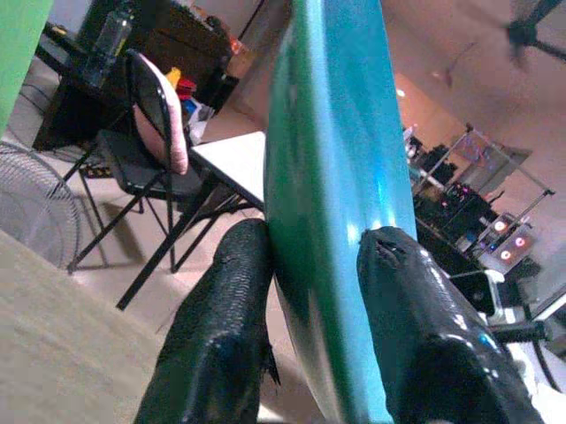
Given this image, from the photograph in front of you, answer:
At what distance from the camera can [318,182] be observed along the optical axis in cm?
6.9

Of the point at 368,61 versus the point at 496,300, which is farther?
the point at 496,300

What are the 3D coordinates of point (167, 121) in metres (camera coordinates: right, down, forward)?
(-0.310, -0.239, 0.945)

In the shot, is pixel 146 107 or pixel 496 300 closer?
pixel 496 300

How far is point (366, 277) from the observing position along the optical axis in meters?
0.076

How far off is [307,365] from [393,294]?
2.7 cm

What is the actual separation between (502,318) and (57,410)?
1.016ft

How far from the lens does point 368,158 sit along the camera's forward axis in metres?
0.199

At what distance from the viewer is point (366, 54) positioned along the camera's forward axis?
0.185 metres

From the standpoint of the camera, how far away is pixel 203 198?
2.650 ft

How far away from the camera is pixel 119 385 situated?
0.828 feet

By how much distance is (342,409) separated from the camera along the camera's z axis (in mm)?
74

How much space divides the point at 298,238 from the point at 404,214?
156 mm

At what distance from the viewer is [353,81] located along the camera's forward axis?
18.9cm

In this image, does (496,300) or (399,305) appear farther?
(496,300)

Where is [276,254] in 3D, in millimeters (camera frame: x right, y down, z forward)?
(-2, 10, 86)
